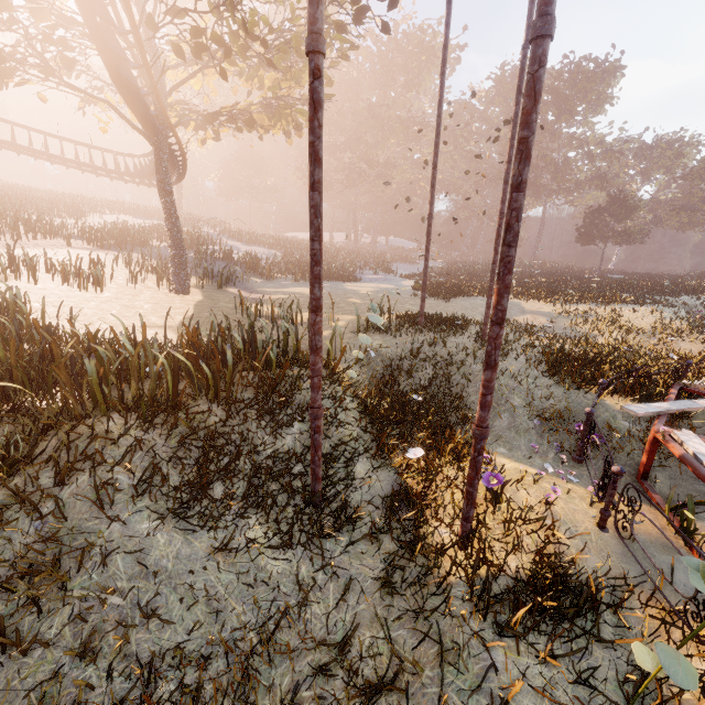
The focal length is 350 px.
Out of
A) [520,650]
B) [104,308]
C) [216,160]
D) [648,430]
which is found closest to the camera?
[520,650]

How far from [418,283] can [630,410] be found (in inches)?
464

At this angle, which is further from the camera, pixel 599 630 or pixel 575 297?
pixel 575 297

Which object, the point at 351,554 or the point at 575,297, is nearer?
the point at 351,554

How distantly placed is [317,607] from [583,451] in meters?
5.47

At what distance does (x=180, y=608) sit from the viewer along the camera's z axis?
12.2 ft

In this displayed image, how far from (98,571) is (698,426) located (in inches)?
412

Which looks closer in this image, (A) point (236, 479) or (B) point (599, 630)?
(B) point (599, 630)

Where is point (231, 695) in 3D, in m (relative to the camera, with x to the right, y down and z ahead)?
(-1.14, 3.23, 3.32)

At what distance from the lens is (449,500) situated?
5.55 m

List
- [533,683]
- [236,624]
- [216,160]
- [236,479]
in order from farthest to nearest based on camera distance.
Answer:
[216,160] → [236,479] → [236,624] → [533,683]

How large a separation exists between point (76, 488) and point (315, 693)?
3.41 meters

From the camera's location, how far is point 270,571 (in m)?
4.25

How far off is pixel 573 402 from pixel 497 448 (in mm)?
2264

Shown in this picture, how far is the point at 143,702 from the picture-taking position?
9.89 ft

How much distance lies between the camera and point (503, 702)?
10.2 ft

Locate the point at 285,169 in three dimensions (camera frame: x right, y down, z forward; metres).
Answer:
(-11.18, -30.78, 59.16)

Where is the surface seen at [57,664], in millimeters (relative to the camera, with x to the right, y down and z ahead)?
(-2609, 2765, 3121)

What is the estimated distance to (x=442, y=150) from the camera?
2343 inches

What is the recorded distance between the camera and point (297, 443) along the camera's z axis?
6.03 m

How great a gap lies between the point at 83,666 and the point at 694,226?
230ft

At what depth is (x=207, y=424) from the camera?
5582 millimetres

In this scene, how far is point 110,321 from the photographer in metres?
11.3
